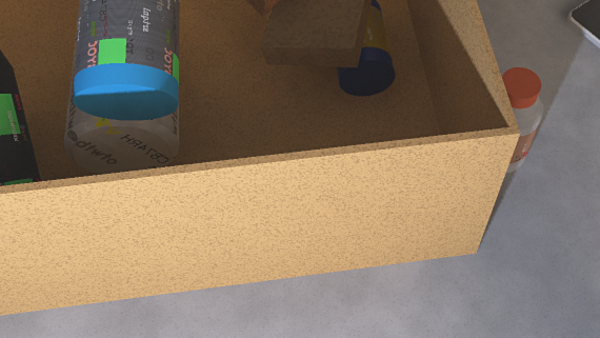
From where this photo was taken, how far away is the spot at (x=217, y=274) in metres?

Depth: 0.518 m.

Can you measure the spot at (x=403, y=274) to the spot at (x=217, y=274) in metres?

Best guess: 0.142 m.

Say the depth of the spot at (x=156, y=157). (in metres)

Depth: 0.561 m.

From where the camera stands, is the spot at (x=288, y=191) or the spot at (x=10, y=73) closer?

The spot at (x=288, y=191) is nearer.

